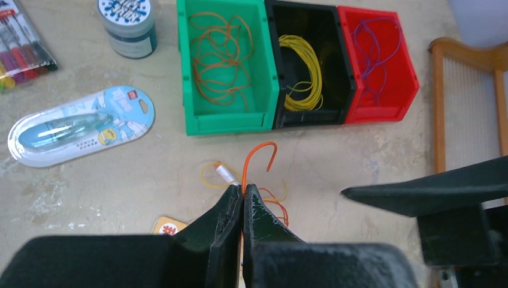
> Should a person facing the camera turn right to look at the carded correction tape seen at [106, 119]?
yes
> Laying a cloth over one half of the frame, right or left, which half leaves the carded correction tape uncovered?
right
